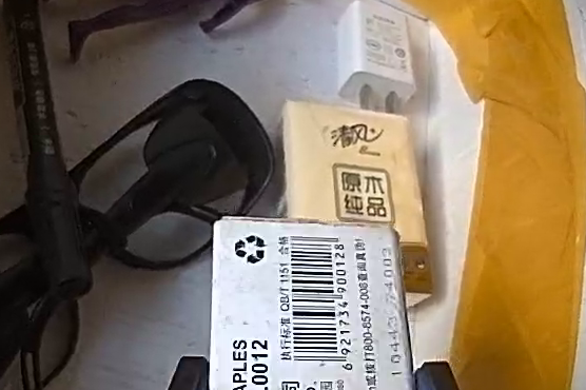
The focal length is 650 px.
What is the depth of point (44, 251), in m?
0.170
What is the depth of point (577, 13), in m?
0.212
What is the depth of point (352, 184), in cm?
23.1
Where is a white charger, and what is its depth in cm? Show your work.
Location: (374, 45)
Opposite edges: (338, 55), (411, 55)
Apparent size = 411 − 338 = 73 px
True size ≈ 3.2 cm
Distance = focal length × true size / apparent size = 650 × 3.2 / 73 = 28.5 cm
